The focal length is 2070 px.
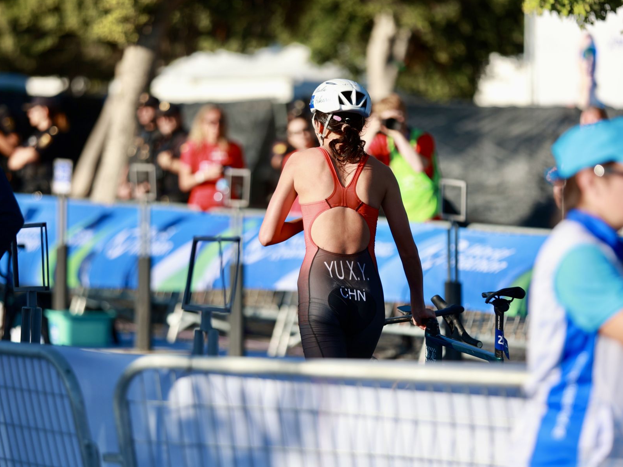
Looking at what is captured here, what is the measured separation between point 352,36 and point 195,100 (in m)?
7.25

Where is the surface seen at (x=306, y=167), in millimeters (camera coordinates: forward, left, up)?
(9305, 25, 295)

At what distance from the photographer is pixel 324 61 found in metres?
61.8

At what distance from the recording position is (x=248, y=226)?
18142 millimetres

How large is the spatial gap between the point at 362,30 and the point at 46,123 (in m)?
38.5

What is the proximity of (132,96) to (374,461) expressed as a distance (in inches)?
997

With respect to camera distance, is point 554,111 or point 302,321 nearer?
point 302,321

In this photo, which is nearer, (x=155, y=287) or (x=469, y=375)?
(x=469, y=375)

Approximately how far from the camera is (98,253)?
20.0m

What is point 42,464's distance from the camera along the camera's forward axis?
709cm

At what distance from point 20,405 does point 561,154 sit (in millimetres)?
2594

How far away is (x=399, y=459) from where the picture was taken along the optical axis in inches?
227

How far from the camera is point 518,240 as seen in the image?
16.0 metres

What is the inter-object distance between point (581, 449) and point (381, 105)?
38.4 ft

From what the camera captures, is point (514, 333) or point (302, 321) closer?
point (302, 321)

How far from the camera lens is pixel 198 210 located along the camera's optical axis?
19.3m

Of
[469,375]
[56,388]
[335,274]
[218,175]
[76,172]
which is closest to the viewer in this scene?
[469,375]

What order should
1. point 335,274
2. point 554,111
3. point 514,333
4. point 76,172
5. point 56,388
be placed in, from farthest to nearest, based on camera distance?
point 76,172 → point 554,111 → point 514,333 → point 335,274 → point 56,388

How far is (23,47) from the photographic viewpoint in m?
74.0

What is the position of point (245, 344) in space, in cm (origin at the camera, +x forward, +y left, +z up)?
(1889, 60, -101)

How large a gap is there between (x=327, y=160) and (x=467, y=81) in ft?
192

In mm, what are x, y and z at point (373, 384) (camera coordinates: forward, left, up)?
(5886, -177, -429)

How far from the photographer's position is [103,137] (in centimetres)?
3316
